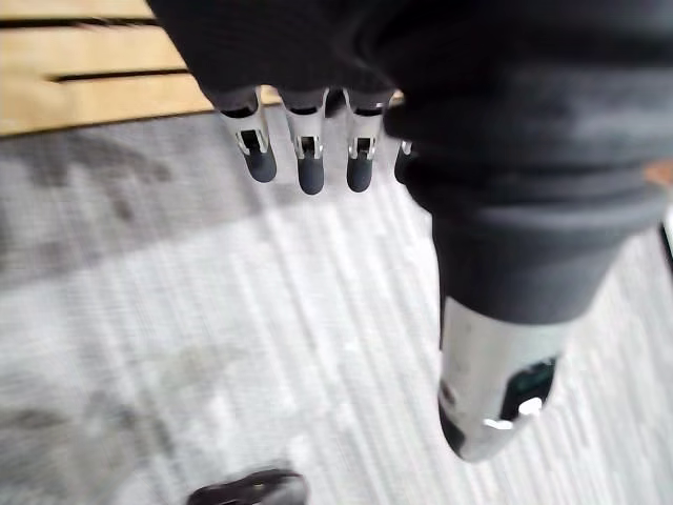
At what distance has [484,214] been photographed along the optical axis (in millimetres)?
61

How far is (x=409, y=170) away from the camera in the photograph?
0.075 meters

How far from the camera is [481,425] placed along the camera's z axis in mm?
85

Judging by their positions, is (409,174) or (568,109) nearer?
(568,109)

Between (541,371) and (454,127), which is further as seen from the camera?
(541,371)

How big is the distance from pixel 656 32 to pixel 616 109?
0.011m

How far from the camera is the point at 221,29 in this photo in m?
0.069

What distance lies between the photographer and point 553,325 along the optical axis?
0.069 metres

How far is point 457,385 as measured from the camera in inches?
3.28

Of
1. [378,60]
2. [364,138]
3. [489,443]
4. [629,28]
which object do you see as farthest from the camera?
[364,138]

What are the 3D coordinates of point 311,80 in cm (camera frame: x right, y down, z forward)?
(-0.9, -4.7, 8.3)

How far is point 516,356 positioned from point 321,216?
1.986ft

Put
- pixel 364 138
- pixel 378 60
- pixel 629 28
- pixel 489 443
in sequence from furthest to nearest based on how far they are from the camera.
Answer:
pixel 364 138 → pixel 489 443 → pixel 378 60 → pixel 629 28

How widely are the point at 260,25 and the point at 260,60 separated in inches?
0.42

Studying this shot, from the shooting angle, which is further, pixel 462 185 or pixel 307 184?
pixel 307 184

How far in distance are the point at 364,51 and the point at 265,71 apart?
3.0cm

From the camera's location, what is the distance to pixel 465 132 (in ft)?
0.180

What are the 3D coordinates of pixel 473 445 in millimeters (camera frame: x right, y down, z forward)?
(37, 53, 91)

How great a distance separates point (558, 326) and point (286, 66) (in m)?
0.088

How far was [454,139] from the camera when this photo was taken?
2.24 inches

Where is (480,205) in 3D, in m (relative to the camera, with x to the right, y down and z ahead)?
(0.026, -0.011, 0.060)

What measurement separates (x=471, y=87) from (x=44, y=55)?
0.400m

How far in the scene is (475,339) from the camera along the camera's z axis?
7.5 centimetres
